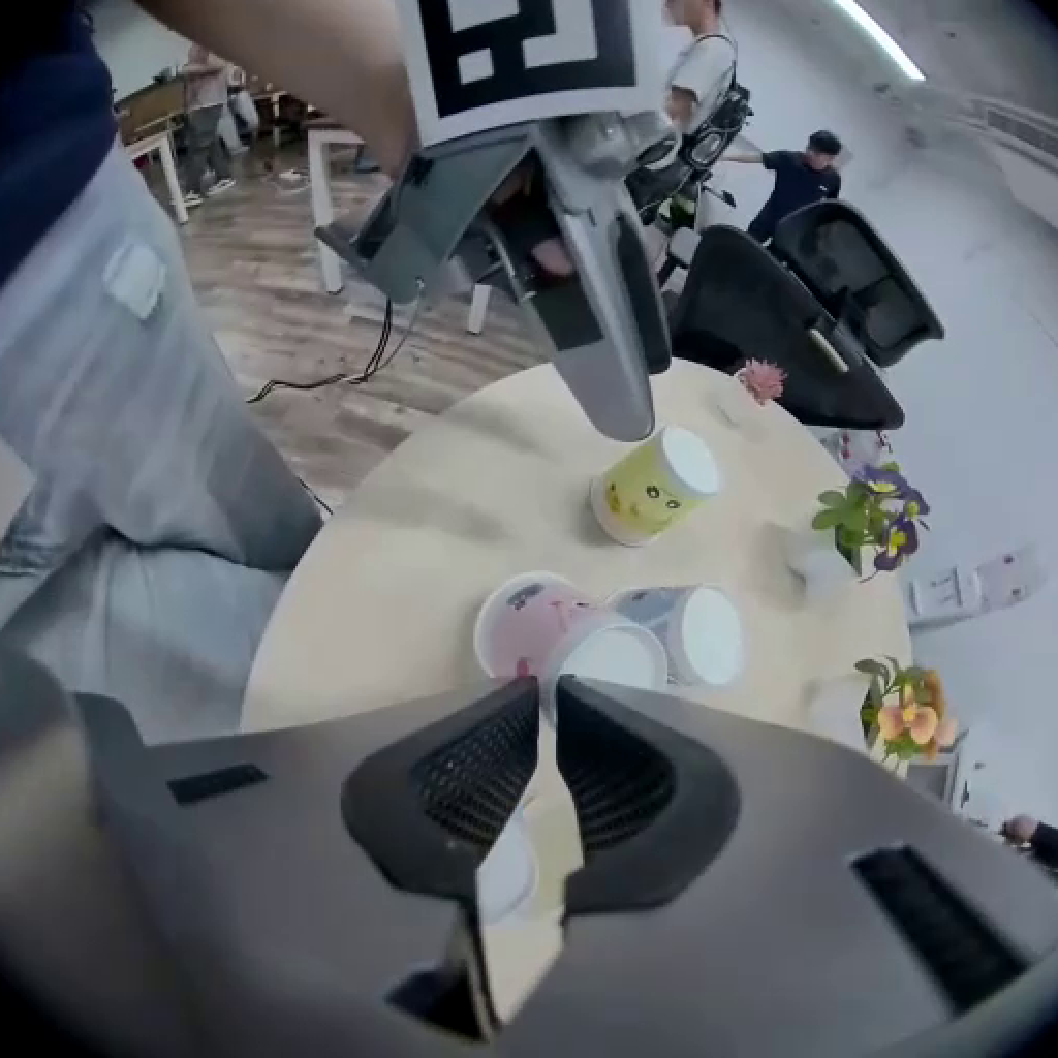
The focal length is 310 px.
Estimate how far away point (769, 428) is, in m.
0.390
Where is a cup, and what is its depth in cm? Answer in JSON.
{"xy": [670, 476], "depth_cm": 17.8}
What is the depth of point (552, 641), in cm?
11.3
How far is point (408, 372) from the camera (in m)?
1.109
